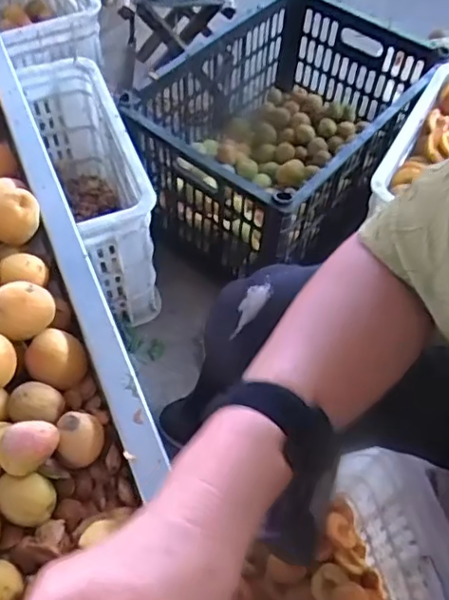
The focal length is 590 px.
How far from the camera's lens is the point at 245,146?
1.175 meters

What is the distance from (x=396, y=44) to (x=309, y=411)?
0.993 meters

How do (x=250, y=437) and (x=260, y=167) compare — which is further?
(x=260, y=167)

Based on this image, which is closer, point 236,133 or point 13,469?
point 13,469

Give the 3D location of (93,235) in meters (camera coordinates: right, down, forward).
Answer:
(-0.175, -0.086, 0.780)

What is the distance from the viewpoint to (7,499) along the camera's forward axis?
412mm

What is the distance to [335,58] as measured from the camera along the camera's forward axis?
3.900ft

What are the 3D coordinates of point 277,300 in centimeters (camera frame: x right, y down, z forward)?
(3.8, 0.0, 42.2)

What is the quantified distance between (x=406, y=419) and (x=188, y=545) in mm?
297

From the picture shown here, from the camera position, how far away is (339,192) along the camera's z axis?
3.370 feet

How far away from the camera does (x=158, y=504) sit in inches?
10.52

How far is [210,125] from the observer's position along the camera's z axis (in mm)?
1187

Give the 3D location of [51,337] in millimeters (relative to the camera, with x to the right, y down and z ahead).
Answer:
(-141, 30, 473)

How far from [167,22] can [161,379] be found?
727 millimetres

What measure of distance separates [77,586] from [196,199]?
0.838 metres

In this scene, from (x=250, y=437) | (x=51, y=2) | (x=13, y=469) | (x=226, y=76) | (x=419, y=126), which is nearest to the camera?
(x=250, y=437)

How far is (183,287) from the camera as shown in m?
1.050

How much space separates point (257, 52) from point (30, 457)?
0.991 metres

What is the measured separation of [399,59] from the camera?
112.2 centimetres

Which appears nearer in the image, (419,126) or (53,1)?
(419,126)

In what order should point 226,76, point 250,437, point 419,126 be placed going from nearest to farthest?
point 250,437
point 419,126
point 226,76

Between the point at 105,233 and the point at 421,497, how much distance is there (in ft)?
1.638

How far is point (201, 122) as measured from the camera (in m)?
1.184
